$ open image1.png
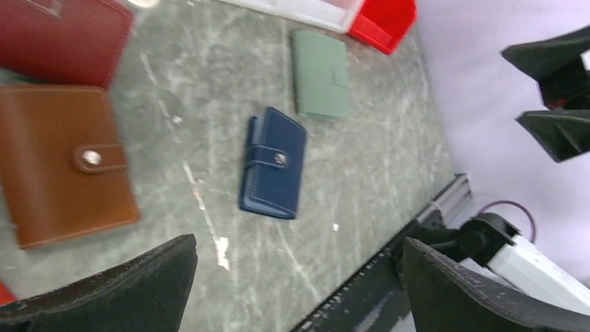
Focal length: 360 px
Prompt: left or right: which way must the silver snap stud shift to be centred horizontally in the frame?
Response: right

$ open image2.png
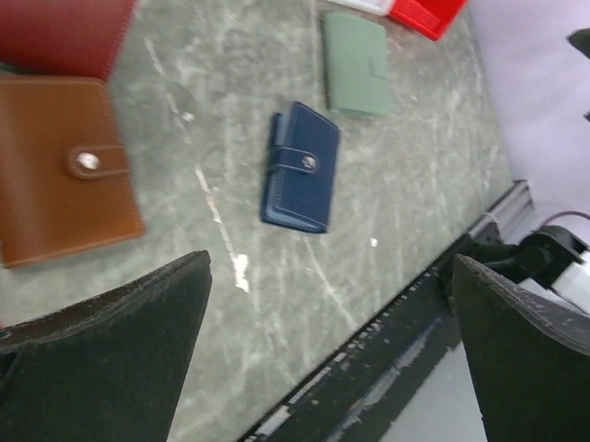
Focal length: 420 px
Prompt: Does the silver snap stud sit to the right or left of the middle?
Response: left

